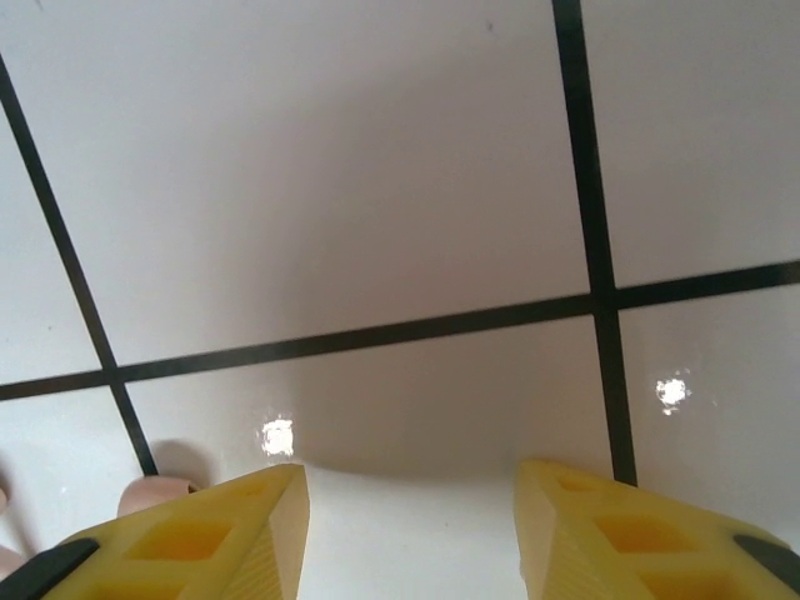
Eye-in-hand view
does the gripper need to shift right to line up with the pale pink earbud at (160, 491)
no
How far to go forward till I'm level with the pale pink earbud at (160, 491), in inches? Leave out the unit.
0.2
